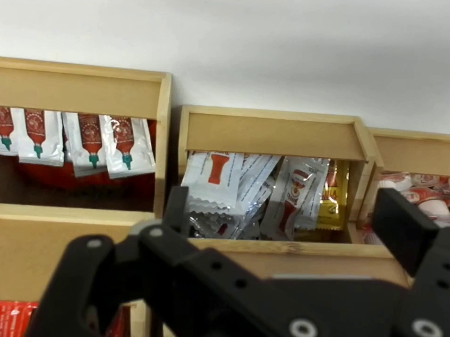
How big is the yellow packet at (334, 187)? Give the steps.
Actual size ≈ 6.5 cm
Endpoints: (330, 229), (337, 160)
Apparent size = √((337 - 330)² + (229 - 160)²) = 69 px
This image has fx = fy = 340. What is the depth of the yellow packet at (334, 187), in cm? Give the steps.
Depth = focal length × actual size / apparent size = 340 × 6.5 / 69 = 32.0 cm
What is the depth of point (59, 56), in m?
0.269
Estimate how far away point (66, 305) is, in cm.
8.4
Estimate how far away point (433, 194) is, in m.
0.354
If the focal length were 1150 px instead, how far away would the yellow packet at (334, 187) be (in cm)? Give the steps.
Depth = focal length × actual size / apparent size = 1150 × 6.5 / 69 = 108.3 cm
